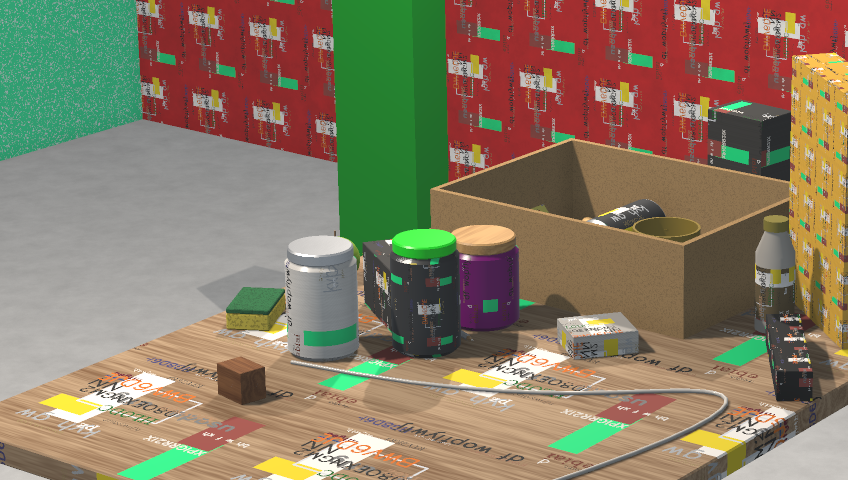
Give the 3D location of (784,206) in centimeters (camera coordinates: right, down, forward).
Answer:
(45.4, -4.2, 339.4)

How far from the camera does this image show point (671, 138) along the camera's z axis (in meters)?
6.099

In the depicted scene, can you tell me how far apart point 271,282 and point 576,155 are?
2.313 metres

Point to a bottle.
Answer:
(774,272)

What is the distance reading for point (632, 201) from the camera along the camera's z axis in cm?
364.7

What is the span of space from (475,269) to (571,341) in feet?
0.521

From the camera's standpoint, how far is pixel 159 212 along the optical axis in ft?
21.150

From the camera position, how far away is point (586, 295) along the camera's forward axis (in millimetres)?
3355

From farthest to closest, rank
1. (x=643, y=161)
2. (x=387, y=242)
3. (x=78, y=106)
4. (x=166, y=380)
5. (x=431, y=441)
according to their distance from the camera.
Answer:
1. (x=78, y=106)
2. (x=643, y=161)
3. (x=387, y=242)
4. (x=166, y=380)
5. (x=431, y=441)

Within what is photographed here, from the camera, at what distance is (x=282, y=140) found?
693.0cm

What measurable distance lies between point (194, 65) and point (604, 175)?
3533 mm

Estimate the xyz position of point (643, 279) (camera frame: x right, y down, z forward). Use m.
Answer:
(0.268, 0.048, 3.289)

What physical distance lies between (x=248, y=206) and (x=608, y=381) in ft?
11.166

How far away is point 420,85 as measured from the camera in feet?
15.962

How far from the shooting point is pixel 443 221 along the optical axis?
3483 mm

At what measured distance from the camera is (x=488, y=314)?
3.303 meters

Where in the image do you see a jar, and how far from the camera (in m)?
(488,277), 3.288 m

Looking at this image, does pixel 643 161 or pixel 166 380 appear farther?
pixel 643 161
